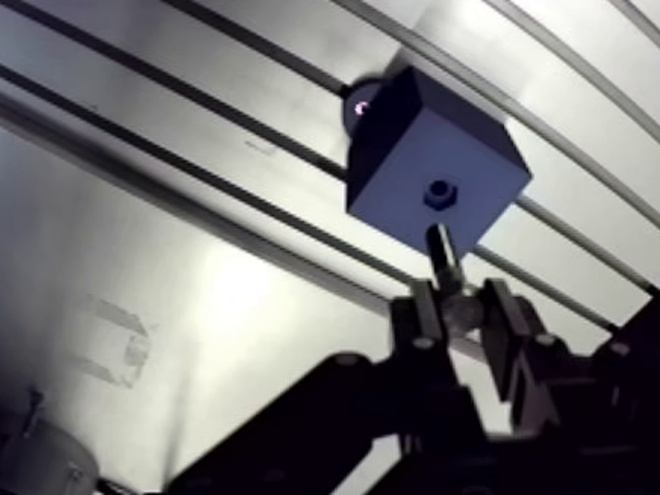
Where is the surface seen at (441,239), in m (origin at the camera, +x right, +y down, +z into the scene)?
(0.038, -0.003, 0.198)

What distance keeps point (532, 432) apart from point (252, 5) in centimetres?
28.5

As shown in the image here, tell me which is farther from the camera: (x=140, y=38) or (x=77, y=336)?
(x=77, y=336)

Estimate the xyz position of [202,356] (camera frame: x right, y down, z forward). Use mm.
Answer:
(-106, 90, 467)

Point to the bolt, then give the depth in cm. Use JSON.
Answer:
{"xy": [439, 255], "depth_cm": 19.1}

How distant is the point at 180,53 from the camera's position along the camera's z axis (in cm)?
33.6

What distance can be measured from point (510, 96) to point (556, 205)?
0.09m

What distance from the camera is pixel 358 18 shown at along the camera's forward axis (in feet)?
1.05

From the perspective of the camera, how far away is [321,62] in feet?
1.11

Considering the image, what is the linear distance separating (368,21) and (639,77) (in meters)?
0.18

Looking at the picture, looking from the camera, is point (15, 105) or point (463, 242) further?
point (15, 105)

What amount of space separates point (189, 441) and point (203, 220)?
0.26 metres

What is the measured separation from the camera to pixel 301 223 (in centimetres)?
41.4

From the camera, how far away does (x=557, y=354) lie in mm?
128

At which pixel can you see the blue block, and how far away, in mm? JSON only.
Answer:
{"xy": [414, 136], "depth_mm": 289}

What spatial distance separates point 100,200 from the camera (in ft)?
1.26

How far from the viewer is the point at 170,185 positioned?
0.39 m

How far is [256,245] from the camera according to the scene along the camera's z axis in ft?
1.35

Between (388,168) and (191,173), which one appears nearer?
(388,168)
